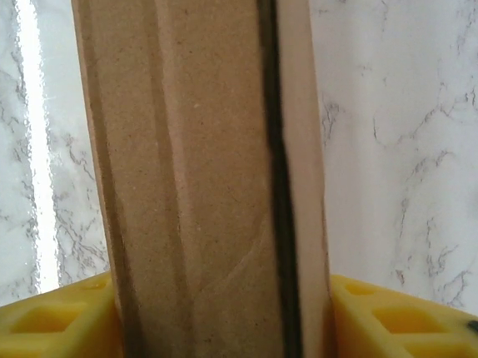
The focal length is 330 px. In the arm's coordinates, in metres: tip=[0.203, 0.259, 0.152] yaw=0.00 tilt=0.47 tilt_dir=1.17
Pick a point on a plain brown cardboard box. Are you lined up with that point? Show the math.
Plain brown cardboard box: pixel (166, 27)
Spot straight below the gripper: (229, 287)
Gap right in the image ≈ -0.018 m
Gap up in the image ≈ 0.062 m
Image right, in the arm's axes = (cos(yaw), sin(yaw)) = (cos(0.00), sin(0.00)) = (1.000, 0.000)
Image up, in the arm's axes = (-sin(yaw), cos(yaw)) = (0.000, 1.000)
Move = gap right * image right + gap up * image up = -0.018 * (1.000, 0.000) + 0.062 * (0.000, 1.000) = (-0.018, 0.062) m
New position = tip + move = (0.203, 0.259) + (-0.018, 0.062) = (0.185, 0.321) m
Length of the move = sqrt((-0.018)^2 + 0.062^2) = 0.065 m
Lined up (within 0.02 m)? 0.065 >= 0.02, so no
